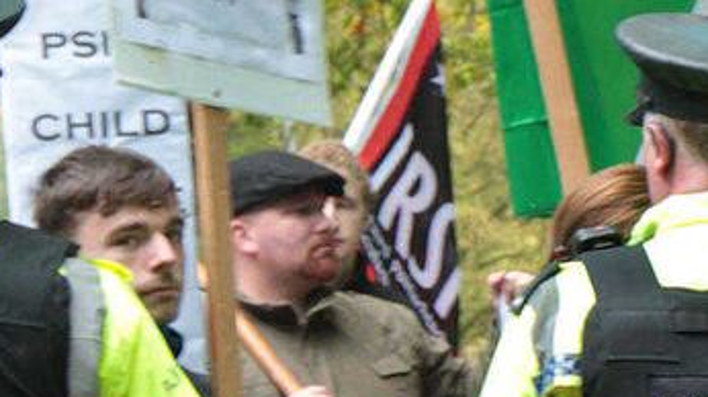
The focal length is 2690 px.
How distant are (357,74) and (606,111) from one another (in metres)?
11.1

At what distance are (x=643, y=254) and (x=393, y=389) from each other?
1.96m

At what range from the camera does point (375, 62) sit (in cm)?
1825

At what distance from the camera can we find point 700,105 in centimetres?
462

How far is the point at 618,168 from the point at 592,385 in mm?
1390

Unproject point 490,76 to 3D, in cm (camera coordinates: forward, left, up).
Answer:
(1911, -97, 87)

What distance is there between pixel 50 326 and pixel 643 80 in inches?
45.6

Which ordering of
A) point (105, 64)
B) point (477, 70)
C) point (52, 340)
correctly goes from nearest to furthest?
point (52, 340)
point (105, 64)
point (477, 70)

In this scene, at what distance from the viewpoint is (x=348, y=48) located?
18012 mm

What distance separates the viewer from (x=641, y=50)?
4639 millimetres

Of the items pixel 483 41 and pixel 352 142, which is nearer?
pixel 352 142

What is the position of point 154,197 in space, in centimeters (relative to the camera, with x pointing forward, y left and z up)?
(549, 40, 0)

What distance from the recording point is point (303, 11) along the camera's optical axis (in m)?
5.32

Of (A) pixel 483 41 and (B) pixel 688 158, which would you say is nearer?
(B) pixel 688 158

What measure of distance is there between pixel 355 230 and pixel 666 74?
7.83 ft

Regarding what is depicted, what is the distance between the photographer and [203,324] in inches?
259

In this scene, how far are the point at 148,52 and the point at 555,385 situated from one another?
1076 mm

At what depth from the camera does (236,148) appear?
2120cm

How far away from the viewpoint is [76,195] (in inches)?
215

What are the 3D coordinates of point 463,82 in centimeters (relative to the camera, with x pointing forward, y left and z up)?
(1879, -77, 81)

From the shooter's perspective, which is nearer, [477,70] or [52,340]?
[52,340]

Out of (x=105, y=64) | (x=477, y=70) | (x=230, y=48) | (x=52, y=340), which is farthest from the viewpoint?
(x=477, y=70)

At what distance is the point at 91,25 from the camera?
6.77 m
